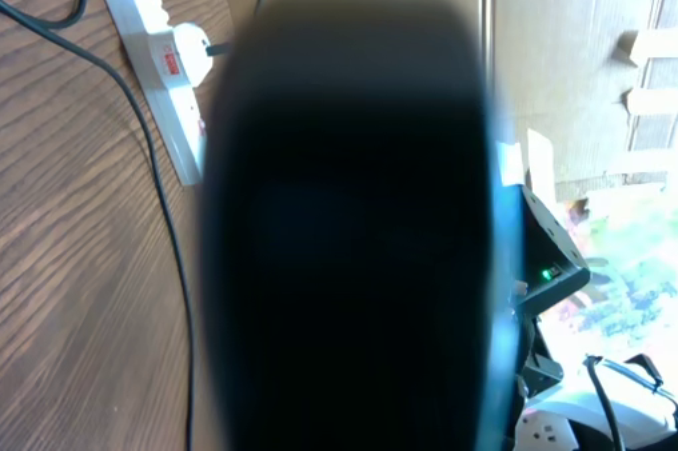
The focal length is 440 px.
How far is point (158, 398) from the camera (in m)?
0.344
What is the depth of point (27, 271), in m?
0.234
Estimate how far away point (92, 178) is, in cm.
30.0
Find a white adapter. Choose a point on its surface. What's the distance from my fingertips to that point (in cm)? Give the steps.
Where the fingertips would meet: pixel (362, 365), depth ≈ 9.5 cm
White adapter: pixel (171, 62), depth ≈ 36.1 cm
Forward = object depth - fingertip depth = 36.1 - 9.5 = 26.6 cm
Right of the fingertips ≈ -16.2 cm
Down from the fingertips ≈ -15.9 cm
Distance = √(forward² + right² + down²) = √(26.6² + (-16.2)² + (-15.9)²) = 35.0 cm
